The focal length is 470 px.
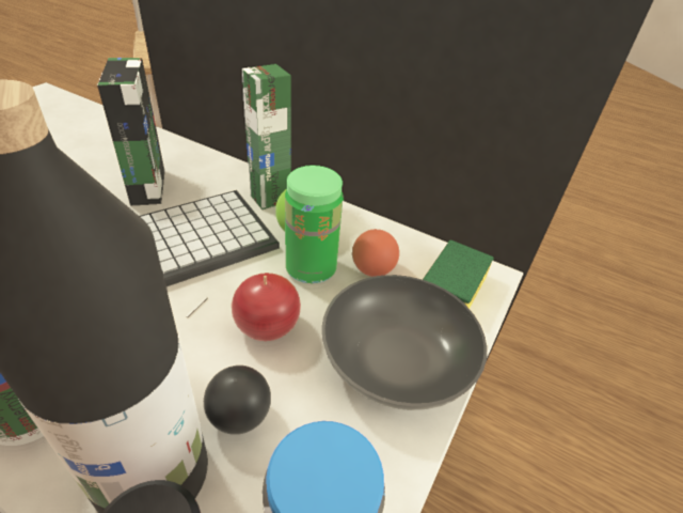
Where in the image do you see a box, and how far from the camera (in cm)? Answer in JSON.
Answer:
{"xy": [268, 131], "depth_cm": 58.0}

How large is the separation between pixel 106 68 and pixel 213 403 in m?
0.428

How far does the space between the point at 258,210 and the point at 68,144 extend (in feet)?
1.143

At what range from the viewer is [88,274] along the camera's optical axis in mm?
199

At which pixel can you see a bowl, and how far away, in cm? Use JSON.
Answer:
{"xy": [403, 342], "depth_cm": 49.0}

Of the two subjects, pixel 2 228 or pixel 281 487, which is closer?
pixel 2 228

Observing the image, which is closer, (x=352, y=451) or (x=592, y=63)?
(x=352, y=451)

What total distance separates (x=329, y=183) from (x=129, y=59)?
32.5cm

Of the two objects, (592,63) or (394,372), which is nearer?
(394,372)

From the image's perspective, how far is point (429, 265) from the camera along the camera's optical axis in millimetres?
590

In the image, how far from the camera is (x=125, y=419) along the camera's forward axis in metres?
0.254

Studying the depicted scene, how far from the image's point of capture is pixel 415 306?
1.683ft

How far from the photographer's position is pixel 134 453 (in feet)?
0.911

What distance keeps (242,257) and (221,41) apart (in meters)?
0.608

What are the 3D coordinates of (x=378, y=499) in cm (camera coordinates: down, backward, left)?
(14.2, -27.5, -2.2)

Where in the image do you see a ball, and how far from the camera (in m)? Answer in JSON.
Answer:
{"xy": [376, 252], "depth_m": 0.529}

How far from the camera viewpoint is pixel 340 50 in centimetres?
83.8

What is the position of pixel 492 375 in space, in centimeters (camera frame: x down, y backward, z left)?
(33.7, -132.8, -42.8)

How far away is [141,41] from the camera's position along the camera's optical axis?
1824 mm

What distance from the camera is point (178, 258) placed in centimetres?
54.2
